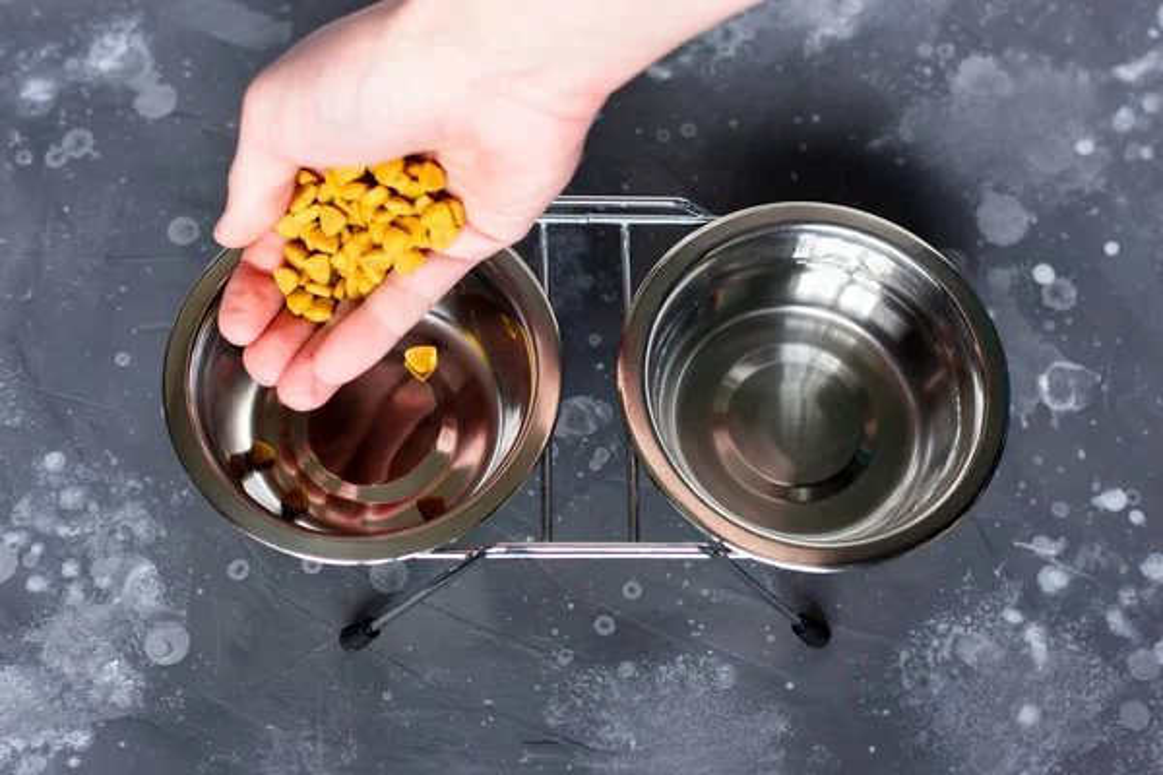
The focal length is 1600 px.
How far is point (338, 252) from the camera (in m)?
0.555
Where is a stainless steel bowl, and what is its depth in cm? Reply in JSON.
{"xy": [375, 425], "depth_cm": 60.0}
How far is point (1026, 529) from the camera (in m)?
0.633
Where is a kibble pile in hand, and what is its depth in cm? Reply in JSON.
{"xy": [361, 231], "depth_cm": 55.4}
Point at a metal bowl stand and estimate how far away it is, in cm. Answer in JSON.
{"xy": [634, 541], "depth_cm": 56.9}
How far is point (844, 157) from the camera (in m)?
0.680
